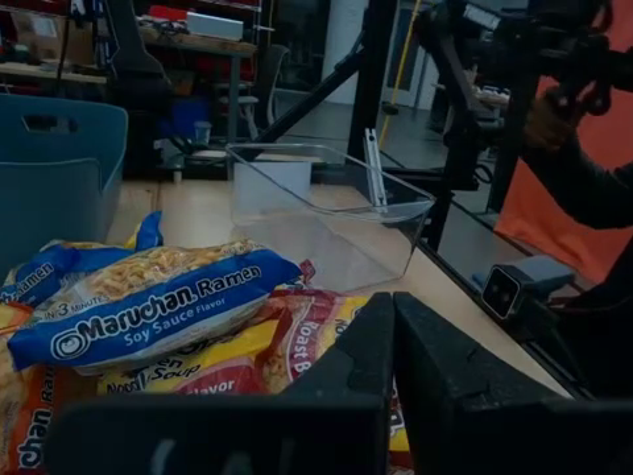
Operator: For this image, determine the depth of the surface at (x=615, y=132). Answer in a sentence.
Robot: The camera depth at the surface at (x=615, y=132) is 184.9 centimeters.
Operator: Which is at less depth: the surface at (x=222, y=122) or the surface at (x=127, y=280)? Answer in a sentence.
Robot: In this photo, of the surface at (x=222, y=122) and the surface at (x=127, y=280), the one closer to the camera is the surface at (x=127, y=280).
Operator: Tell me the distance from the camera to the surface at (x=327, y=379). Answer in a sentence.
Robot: The distance between the lens and the surface at (x=327, y=379) is 6.2 centimeters.
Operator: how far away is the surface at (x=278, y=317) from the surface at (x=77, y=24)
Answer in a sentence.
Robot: A straight line from the surface at (x=77, y=24) to the surface at (x=278, y=317) would be 287.5 centimeters long.
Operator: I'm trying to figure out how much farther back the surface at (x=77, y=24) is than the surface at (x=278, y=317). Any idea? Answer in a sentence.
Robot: The surface at (x=77, y=24) is farther from the camera than the surface at (x=278, y=317) by 224.7 centimeters.
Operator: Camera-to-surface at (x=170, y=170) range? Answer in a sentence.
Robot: By my estimate, the surface at (x=170, y=170) is 69.7 centimeters from the camera.
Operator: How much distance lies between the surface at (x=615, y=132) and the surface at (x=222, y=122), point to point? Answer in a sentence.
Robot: distance from the surface at (x=615, y=132) to the surface at (x=222, y=122) is roughly 232.6 centimeters
